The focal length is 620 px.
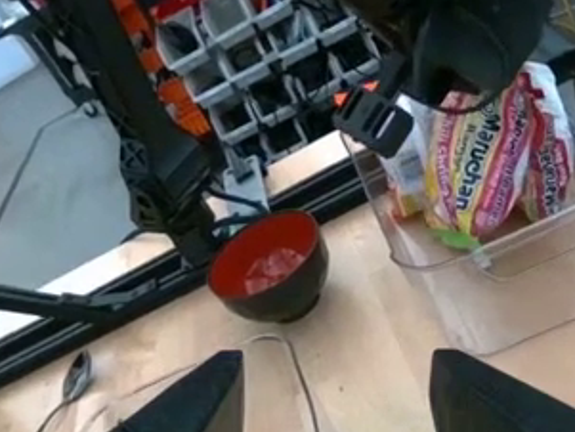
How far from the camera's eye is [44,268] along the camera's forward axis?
2838 millimetres

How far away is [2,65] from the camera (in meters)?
5.40

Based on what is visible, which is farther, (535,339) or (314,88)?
(314,88)

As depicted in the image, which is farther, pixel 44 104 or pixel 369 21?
pixel 44 104

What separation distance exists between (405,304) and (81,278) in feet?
1.62

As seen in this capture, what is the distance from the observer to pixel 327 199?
0.68m

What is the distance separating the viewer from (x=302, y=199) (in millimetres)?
704

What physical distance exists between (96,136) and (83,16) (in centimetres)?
366.4

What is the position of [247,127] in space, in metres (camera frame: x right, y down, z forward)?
(-0.147, -0.317, 2.274)

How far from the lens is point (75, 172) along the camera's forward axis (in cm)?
364.8

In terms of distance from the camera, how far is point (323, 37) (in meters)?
2.13

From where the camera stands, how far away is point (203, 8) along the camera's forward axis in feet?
6.99

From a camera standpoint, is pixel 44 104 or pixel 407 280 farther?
pixel 44 104

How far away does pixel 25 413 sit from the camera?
2.140 ft

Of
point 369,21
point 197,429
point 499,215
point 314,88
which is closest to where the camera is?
point 197,429

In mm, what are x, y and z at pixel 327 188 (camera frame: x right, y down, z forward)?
(44, -29, 696)

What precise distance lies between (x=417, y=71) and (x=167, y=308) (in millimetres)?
405

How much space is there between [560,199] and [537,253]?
13.5cm

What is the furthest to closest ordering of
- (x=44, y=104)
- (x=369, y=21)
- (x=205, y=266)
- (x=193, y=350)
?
(x=44, y=104) > (x=205, y=266) > (x=193, y=350) > (x=369, y=21)

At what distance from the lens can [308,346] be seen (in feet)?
1.75

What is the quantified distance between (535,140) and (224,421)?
0.44 meters

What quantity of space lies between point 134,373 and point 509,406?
0.58m

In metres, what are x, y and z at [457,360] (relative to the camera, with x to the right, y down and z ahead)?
(0.027, 0.023, 0.097)
